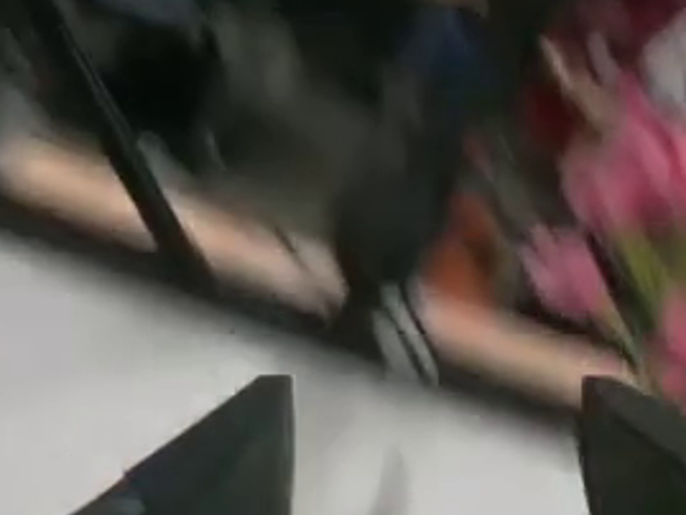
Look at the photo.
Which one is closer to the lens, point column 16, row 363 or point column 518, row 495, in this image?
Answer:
point column 16, row 363
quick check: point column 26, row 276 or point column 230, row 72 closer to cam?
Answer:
point column 26, row 276
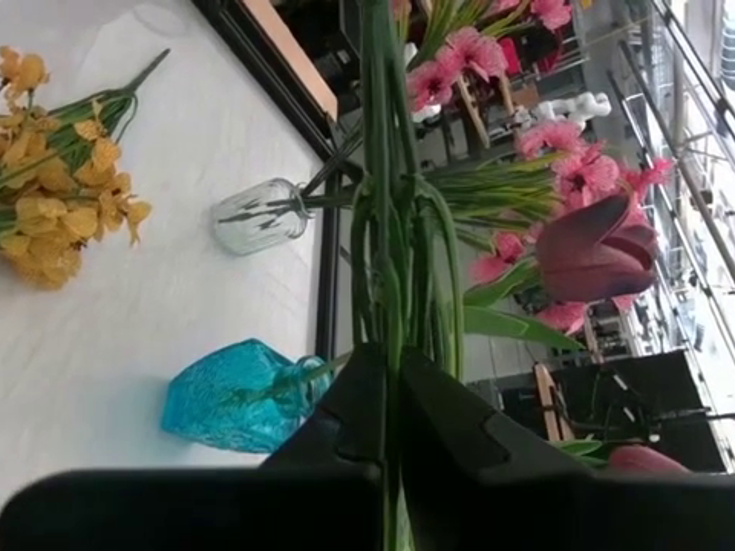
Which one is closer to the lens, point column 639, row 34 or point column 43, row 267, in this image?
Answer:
point column 43, row 267
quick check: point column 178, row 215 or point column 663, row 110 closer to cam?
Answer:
point column 178, row 215
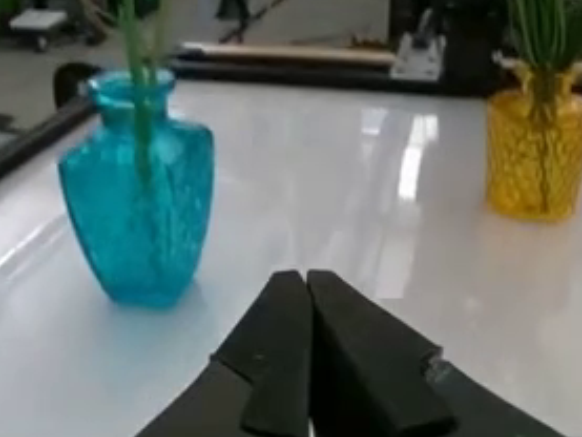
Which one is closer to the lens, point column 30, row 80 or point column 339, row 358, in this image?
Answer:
point column 339, row 358
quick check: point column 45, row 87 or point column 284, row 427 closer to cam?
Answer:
point column 284, row 427
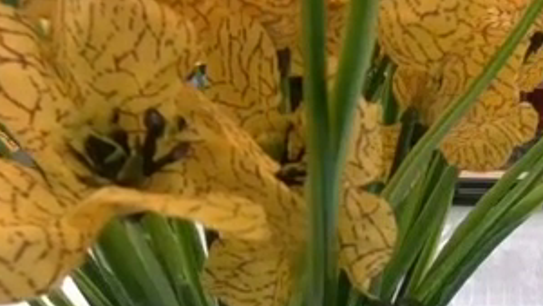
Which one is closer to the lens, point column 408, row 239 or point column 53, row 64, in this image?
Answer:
point column 53, row 64
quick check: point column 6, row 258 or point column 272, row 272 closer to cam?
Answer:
point column 6, row 258
